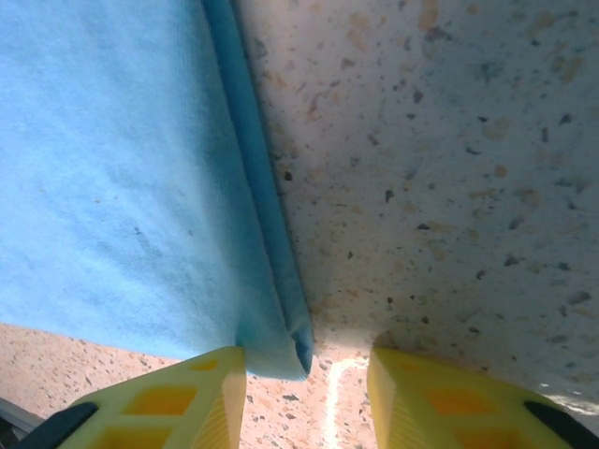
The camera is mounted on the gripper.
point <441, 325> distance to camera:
78 mm.
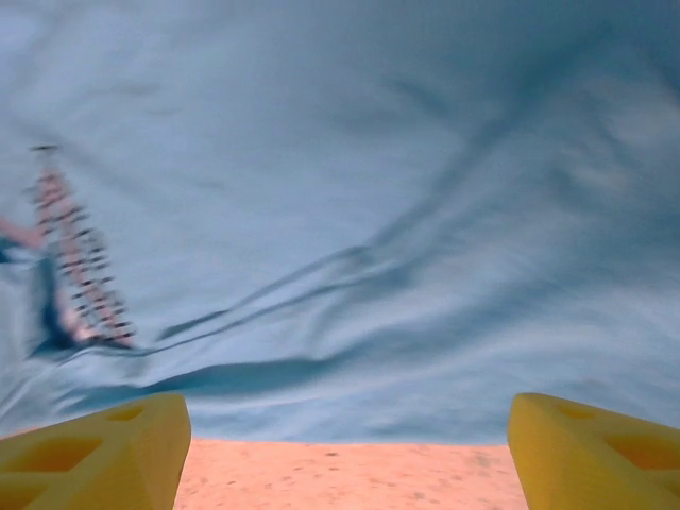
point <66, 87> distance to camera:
237 mm.
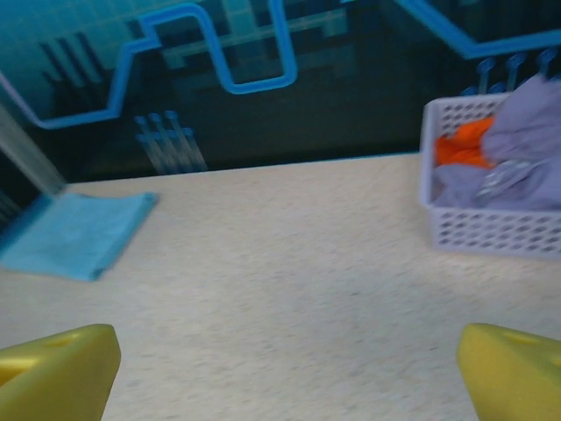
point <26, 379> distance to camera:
64 mm.
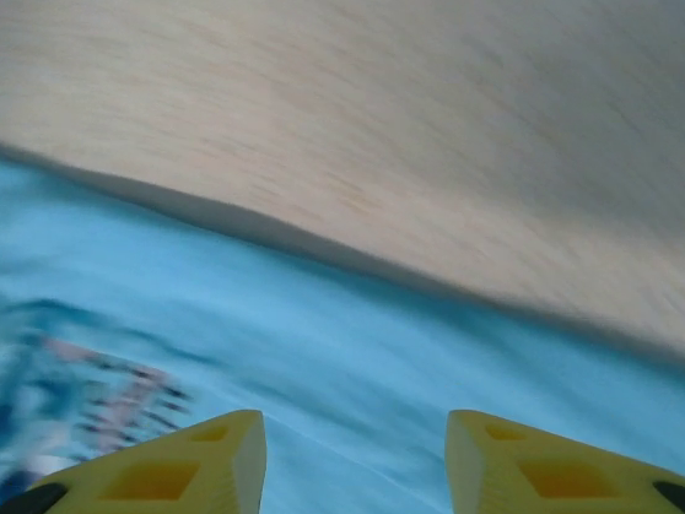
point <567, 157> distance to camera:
154 mm.
